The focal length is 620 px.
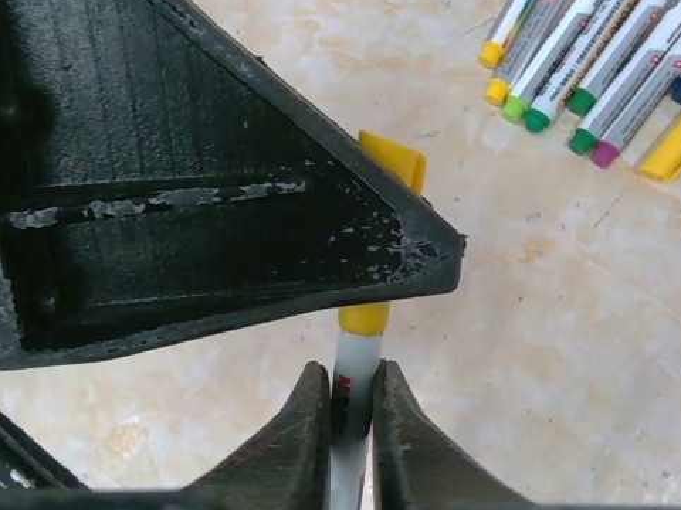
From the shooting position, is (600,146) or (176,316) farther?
(600,146)

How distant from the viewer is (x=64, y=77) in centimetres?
9.8

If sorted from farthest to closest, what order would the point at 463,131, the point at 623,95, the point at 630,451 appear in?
the point at 463,131, the point at 623,95, the point at 630,451

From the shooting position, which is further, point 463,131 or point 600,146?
point 463,131

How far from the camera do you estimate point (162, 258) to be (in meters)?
0.109

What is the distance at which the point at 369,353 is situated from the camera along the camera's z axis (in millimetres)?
129

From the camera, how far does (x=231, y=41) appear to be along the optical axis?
9.9cm

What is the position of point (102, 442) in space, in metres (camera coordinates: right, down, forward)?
(-0.116, 0.092, 0.301)

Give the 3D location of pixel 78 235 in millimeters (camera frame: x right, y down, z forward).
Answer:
(-43, -3, 104)

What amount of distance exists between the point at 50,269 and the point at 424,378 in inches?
7.45

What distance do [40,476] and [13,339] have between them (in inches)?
9.92

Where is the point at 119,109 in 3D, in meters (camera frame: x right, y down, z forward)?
(-0.035, -0.023, 0.101)

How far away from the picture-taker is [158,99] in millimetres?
102

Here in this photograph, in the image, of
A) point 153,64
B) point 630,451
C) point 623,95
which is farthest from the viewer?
point 623,95

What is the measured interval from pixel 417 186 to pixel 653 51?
0.623ft

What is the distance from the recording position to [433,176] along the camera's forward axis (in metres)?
0.282

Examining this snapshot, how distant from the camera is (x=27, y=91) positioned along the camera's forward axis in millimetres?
97

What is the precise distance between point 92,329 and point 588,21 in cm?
25.2

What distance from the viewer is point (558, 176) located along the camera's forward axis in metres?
0.267

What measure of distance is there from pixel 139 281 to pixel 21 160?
0.026 m

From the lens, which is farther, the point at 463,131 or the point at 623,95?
the point at 463,131

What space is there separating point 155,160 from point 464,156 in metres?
0.198

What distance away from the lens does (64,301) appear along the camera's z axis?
0.106 meters
